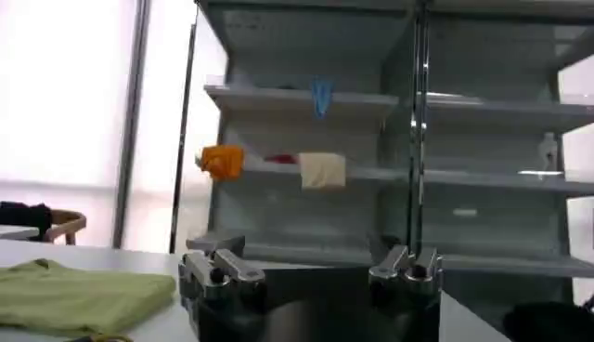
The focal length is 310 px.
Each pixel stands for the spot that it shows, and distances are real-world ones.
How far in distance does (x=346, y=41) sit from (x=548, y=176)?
1.135 meters

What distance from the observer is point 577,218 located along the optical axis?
1.660 meters

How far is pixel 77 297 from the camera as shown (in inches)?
16.79

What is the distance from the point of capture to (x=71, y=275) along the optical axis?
0.508 metres

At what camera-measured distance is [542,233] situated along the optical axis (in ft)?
5.338

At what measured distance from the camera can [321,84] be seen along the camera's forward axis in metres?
1.389

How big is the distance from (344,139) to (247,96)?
60.4cm

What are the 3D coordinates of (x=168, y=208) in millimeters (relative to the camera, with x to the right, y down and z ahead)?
(-850, 202, 1972)

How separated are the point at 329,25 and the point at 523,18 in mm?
858

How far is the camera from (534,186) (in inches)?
51.68

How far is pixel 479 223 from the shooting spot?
1.646 m

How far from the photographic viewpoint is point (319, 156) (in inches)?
52.80

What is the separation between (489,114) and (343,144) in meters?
0.715

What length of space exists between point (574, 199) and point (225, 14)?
2.056 m

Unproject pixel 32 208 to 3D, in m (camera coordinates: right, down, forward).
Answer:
(-1.562, 0.184, 1.776)

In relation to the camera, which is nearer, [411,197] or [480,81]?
[411,197]

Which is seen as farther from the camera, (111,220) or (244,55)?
(111,220)

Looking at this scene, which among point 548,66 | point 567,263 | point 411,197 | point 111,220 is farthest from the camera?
point 111,220

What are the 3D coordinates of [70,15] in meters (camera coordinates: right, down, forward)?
(-1.595, -1.115, 2.107)

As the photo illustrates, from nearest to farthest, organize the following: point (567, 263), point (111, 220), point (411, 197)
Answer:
point (411, 197)
point (567, 263)
point (111, 220)

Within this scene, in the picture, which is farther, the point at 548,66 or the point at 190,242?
the point at 548,66

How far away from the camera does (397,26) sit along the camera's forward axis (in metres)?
1.431

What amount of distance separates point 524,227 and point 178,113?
2.152m
